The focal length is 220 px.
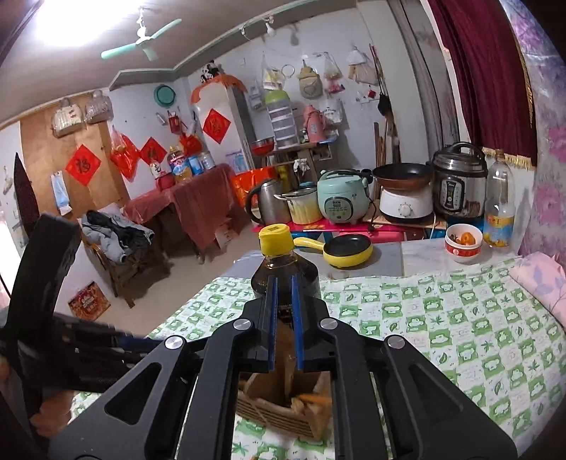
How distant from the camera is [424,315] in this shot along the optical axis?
34.1 centimetres

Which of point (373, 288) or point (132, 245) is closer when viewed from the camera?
point (373, 288)

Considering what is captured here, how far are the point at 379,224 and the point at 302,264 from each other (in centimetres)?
68.6

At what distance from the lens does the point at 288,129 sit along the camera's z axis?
1991 millimetres

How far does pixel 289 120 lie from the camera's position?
6.412 ft

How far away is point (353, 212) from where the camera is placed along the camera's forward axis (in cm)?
82.7

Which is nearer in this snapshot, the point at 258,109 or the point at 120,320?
the point at 120,320

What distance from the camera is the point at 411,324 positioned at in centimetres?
33.4

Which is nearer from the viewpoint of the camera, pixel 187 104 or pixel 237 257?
pixel 237 257

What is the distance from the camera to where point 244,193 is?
2113 mm

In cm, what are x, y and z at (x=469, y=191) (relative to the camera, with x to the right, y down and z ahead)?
(66.1, -12.5, 55.8)

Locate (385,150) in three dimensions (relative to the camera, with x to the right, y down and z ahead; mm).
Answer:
(1049, -781, 1975)

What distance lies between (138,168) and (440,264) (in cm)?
280.3

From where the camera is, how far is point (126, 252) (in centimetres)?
142.9

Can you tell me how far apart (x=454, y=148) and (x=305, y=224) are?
0.741 m

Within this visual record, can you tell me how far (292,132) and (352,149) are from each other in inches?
26.96

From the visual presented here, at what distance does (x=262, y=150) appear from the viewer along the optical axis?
207.0 centimetres
